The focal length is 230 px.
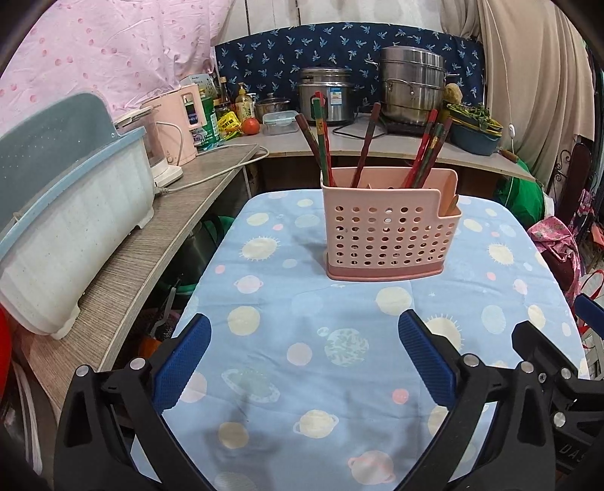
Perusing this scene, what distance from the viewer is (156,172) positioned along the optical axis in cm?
50.2

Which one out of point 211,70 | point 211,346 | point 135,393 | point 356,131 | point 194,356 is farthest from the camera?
point 211,70

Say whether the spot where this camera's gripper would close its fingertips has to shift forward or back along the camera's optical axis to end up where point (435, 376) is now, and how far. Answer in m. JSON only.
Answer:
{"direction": "back", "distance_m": 0.062}

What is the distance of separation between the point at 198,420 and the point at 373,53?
139.1 centimetres

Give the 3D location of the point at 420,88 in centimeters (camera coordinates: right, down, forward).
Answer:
(43.1, -57.4, 62.7)

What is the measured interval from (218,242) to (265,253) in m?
0.39

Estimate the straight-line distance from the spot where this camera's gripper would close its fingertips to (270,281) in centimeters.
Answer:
22.1

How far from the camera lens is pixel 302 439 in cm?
17.6

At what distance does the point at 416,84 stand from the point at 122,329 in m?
1.03

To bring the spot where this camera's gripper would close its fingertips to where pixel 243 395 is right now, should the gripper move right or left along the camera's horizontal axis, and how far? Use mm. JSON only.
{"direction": "left", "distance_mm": 67}

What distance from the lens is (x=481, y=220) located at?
0.40 metres

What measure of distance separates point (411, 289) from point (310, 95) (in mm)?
848

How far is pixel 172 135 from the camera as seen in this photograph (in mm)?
557

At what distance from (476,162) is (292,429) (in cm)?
87.1

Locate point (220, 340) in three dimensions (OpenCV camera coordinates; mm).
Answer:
(-109, 125, 274)

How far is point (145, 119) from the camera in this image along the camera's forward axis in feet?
1.42

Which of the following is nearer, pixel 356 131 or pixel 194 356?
pixel 194 356

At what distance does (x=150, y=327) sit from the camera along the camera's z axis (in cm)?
50.0

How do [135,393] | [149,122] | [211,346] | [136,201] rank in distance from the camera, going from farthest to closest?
[149,122]
[136,201]
[211,346]
[135,393]

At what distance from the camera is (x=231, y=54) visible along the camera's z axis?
0.90 metres

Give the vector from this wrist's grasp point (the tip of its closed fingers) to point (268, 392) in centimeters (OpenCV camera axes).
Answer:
(-3.8, 12.9, 9.0)

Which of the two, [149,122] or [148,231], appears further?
[149,122]

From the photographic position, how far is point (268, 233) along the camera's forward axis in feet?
1.43

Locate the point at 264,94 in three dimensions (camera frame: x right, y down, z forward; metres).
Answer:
(-0.216, -0.835, 1.086)

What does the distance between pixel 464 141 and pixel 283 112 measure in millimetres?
759

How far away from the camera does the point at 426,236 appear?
275 mm

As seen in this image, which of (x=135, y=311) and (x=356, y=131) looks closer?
(x=135, y=311)
